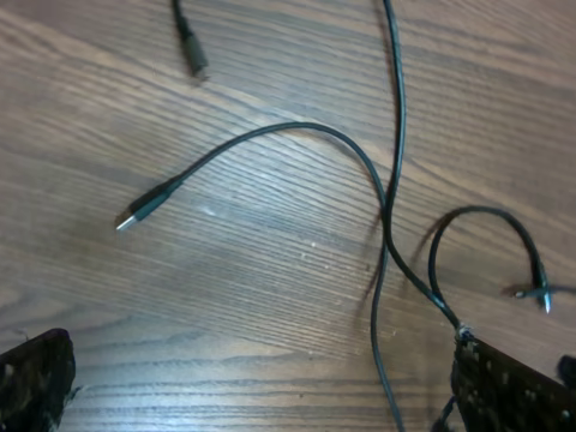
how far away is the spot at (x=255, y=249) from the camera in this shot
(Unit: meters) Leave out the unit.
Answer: 0.272
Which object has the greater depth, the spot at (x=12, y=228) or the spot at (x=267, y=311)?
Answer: spot at (x=267, y=311)
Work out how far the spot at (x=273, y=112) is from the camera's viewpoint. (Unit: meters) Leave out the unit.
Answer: 0.270
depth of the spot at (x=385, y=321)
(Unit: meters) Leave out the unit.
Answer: 0.304
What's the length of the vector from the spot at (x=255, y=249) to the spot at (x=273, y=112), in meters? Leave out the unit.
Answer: 0.096
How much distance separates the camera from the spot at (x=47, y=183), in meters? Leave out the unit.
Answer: 0.234
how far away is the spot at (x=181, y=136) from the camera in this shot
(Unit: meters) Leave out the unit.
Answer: 0.254
